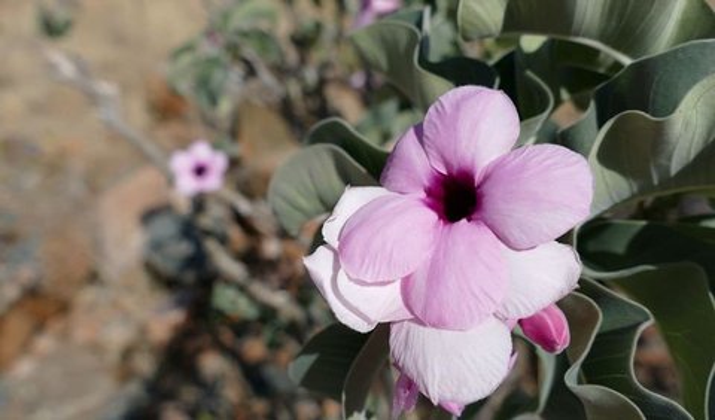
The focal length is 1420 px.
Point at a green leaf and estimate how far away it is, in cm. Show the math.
Pixel: (414, 61)
Edge pixels: (352, 36), (493, 85)
Apparent span = √((493 - 352)² + (85 - 36)²) = 149 px
Physical span ≈ 5.0 cm
Depth = focal length · physical span / apparent span = 1420 · 5.0 / 149 = 47.7 cm
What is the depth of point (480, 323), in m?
0.37
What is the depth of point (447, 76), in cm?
47.0
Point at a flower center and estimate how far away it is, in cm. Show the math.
Pixel: (453, 197)
Edge pixels: (428, 195), (475, 197)
Apparent span = √((475 - 428)² + (197 - 195)²) = 47 px
Physical span ≈ 1.3 cm
Depth = focal length · physical span / apparent span = 1420 · 1.3 / 47 = 39.3 cm
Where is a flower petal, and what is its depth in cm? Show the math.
Pixel: (453, 359)
Edge pixels: (391, 353), (508, 364)
Apparent span = √((508 - 391)² + (364 - 353)²) = 118 px
Physical span ≈ 3.1 cm
Depth = focal length · physical span / apparent span = 1420 · 3.1 / 118 = 37.3 cm
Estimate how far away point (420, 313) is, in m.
0.37
